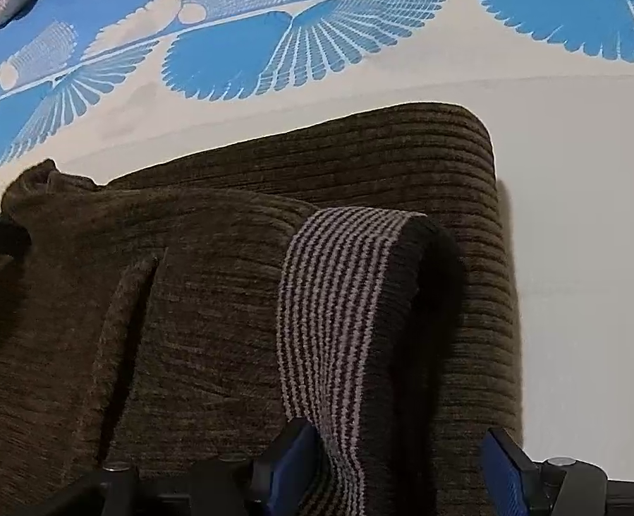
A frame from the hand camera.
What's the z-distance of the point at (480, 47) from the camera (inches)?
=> About 14.4 in
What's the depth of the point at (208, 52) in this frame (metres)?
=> About 0.474 m
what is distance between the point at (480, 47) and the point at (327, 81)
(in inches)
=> About 4.7 in
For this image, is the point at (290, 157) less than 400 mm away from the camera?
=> Yep
